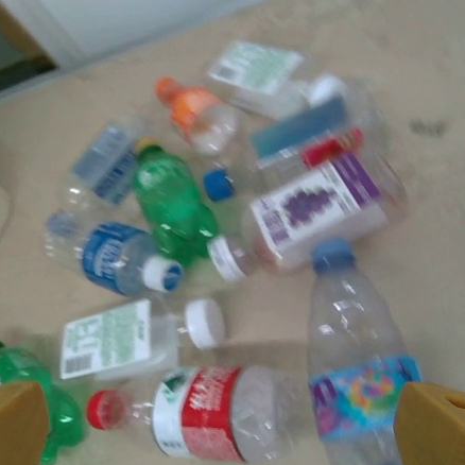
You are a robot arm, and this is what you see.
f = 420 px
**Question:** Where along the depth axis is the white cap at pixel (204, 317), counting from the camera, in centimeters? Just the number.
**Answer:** 33.0

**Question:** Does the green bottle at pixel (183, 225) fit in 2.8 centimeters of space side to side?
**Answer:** no

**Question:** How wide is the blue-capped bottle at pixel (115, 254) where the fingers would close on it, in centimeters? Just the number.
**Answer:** 6.2

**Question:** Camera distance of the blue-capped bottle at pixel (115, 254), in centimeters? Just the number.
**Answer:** 37.3

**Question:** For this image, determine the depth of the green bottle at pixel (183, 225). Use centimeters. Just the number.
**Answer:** 36.7

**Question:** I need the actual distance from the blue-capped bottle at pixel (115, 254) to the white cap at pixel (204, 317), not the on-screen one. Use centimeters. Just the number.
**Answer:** 10.5

